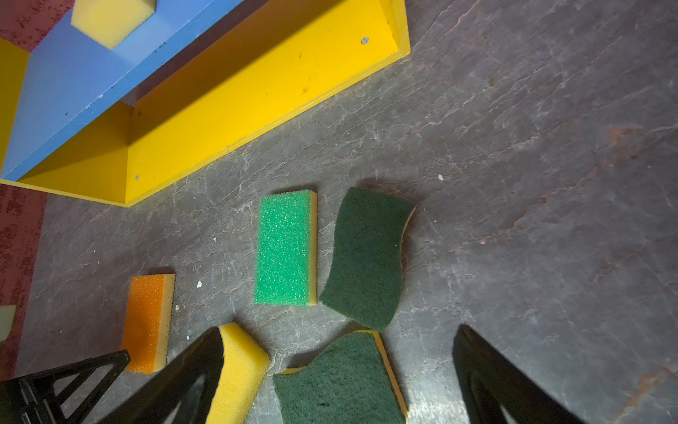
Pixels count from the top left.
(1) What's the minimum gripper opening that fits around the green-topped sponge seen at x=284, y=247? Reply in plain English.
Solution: About 7 cm.
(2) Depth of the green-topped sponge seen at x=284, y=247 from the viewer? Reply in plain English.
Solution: Roughly 26 cm from the viewpoint.
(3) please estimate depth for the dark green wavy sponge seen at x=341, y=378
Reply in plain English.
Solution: 21 cm, roughly.
